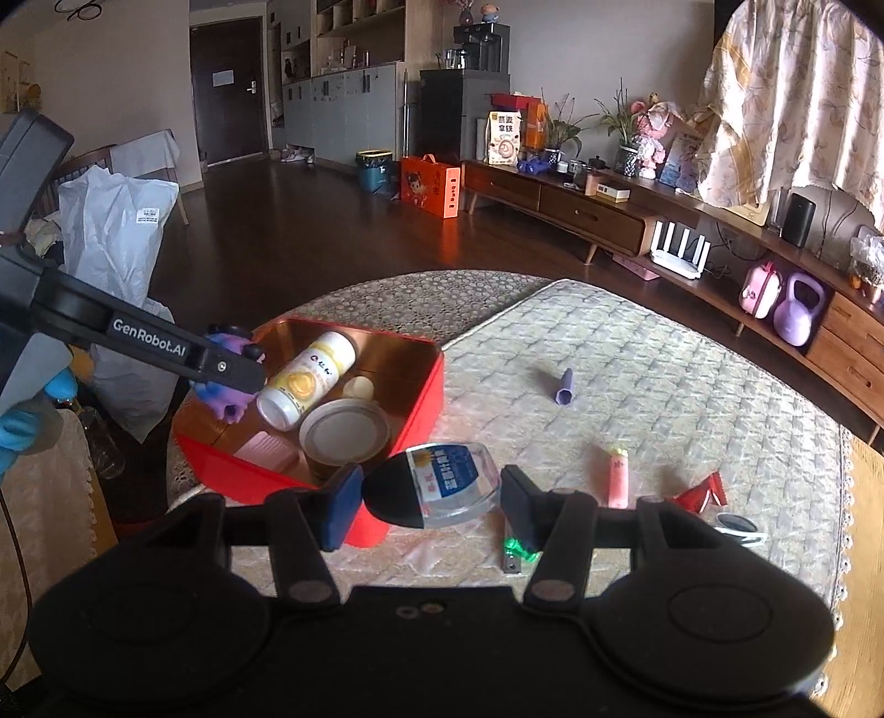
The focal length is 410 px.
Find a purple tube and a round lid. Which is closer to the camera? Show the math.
Purple tube: at (565, 390), depth ~ 39.3 cm
Round lid: at (346, 431), depth ~ 33.6 cm
Depths: 33.6 < 39.3
Closer: round lid
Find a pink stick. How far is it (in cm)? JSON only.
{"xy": [617, 478], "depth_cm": 31.6}
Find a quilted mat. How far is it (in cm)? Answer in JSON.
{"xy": [663, 376], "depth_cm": 44.5}
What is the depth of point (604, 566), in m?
0.267
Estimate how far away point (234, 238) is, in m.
2.167
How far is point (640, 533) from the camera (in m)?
0.071
